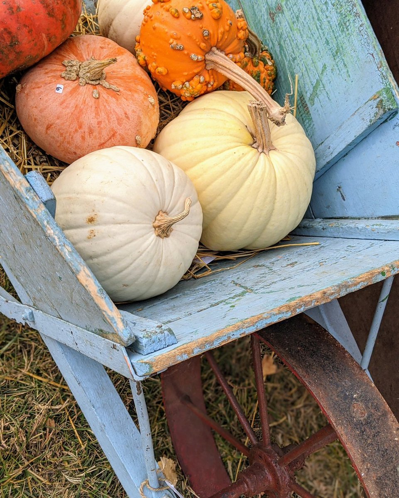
From where the camera stands, is pixel x=9, y=405 or the orange warty pumpkin at x=87, y=99 closer?
orange warty pumpkin at x=87, y=99

What is the distance between the camera and the white pumpkin at x=241, y=169? I need it in metres.
1.19

What is the distance between the camera and the metal wheel spoke at x=260, y=388? I need it in metres.
1.30

distance from the white pumpkin at x=241, y=169 to pixel x=341, y=71? I need it in metres.
0.27

